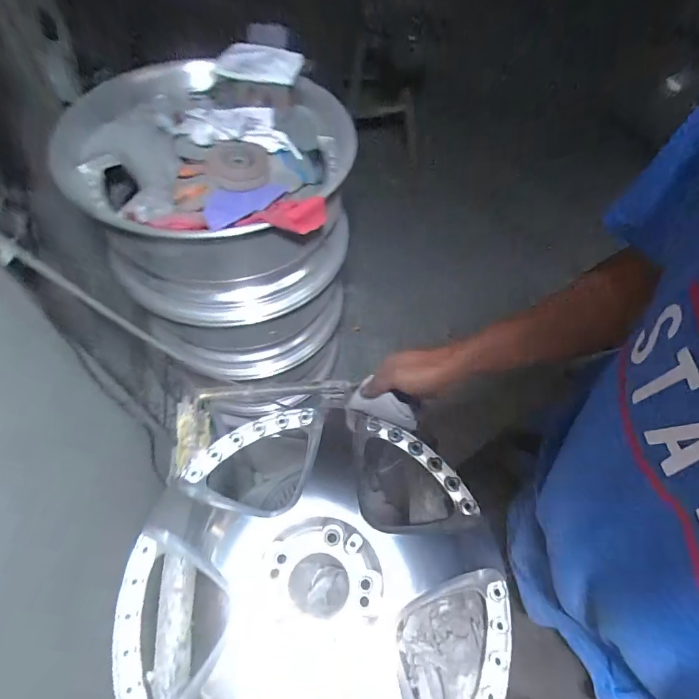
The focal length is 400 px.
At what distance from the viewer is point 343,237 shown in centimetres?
81.9

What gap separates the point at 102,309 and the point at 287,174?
35.0 centimetres

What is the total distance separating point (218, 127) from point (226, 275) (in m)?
0.227

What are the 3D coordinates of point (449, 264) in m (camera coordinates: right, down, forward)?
(0.396, -0.335, 1.602)

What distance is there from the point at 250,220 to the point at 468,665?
61.0 cm

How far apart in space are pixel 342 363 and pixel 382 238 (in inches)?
19.90

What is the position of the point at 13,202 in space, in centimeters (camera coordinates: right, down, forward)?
(-61.2, -26.8, 73.7)

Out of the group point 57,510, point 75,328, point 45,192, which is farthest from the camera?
point 75,328

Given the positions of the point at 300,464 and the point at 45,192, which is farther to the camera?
the point at 45,192

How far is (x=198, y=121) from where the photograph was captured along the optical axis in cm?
62.6

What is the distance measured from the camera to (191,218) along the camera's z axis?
58.9 centimetres

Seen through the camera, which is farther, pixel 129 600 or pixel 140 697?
pixel 129 600

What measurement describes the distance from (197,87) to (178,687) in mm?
895

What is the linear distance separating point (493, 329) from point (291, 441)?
29.4 cm

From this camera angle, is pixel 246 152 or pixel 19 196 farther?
pixel 19 196

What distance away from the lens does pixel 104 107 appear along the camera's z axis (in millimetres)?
706

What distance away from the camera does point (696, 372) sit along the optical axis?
8.13 inches

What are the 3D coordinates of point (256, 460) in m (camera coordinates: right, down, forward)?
(-0.122, 0.145, 0.529)

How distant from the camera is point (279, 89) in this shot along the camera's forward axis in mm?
737

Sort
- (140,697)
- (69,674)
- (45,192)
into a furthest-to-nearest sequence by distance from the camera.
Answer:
(45,192) → (69,674) → (140,697)

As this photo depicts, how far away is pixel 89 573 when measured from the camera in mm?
679

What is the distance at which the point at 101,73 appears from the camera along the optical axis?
89.2cm

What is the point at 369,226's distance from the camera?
4.709 feet
